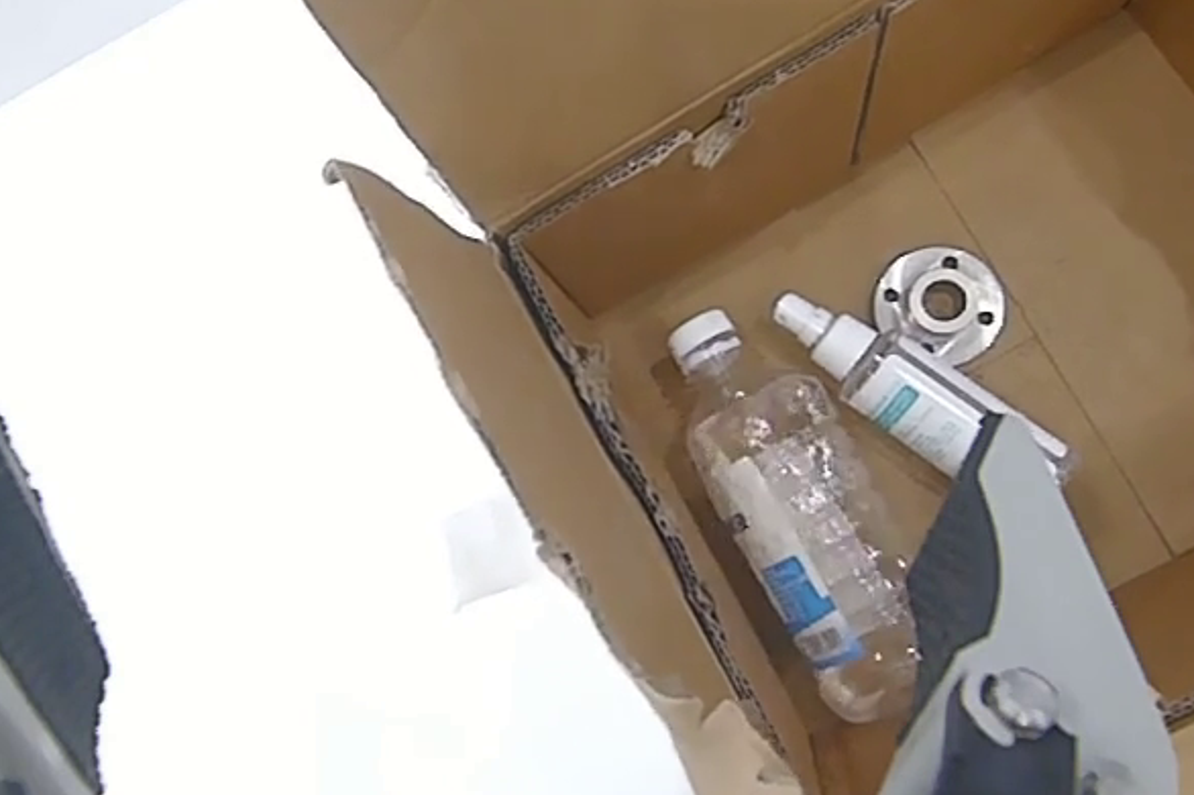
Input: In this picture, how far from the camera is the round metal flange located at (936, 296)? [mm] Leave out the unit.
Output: 449
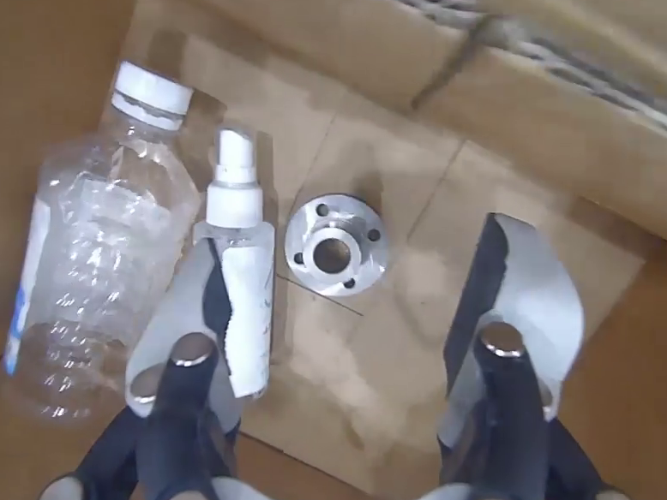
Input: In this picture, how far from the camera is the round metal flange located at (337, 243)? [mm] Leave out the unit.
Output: 213
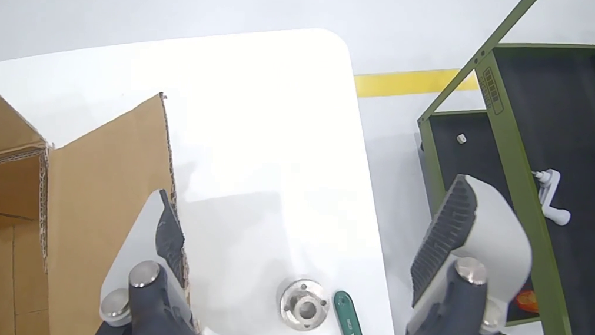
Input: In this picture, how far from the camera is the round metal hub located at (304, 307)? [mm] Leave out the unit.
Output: 316
